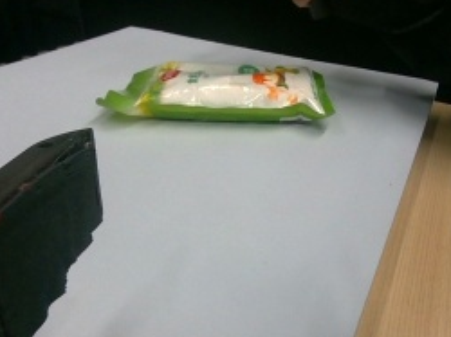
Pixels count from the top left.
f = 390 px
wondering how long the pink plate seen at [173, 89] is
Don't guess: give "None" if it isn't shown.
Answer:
None
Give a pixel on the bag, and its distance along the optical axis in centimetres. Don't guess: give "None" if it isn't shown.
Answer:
[228, 94], 37.5 cm
